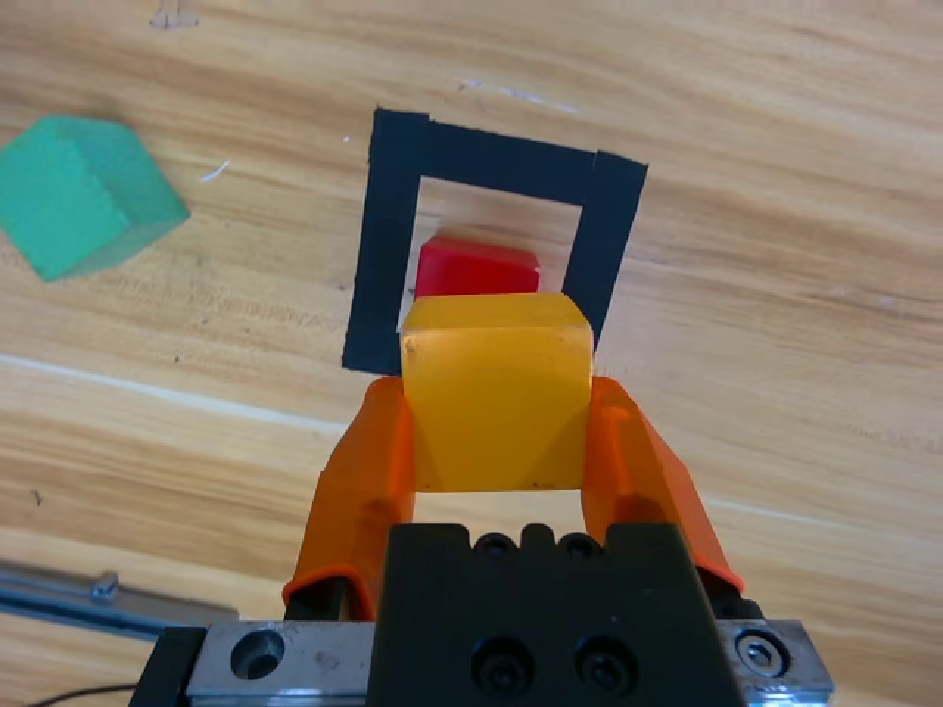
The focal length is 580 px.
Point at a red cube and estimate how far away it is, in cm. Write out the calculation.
Location: (475, 268)
Edge pixels: (417, 267), (538, 261)
Apparent size = √((538 - 417)² + (267 - 261)²) = 121 px
True size ≈ 4.2 cm
Distance = focal length × true size / apparent size = 580 × 4.2 / 121 = 20.1 cm
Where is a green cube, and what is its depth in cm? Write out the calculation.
Location: (81, 193)
Edge pixels: (10, 240), (145, 147)
Apparent size = √((145 - 10)² + (240 - 147)²) = 164 px
True size ≈ 5.6 cm
Distance = focal length × true size / apparent size = 580 × 5.6 / 164 = 19.8 cm
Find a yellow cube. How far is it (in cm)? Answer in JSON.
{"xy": [497, 386], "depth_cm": 12.6}
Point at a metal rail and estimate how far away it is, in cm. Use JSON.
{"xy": [89, 597], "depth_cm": 28.1}
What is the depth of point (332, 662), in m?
0.075
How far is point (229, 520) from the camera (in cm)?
27.3
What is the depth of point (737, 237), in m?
0.219
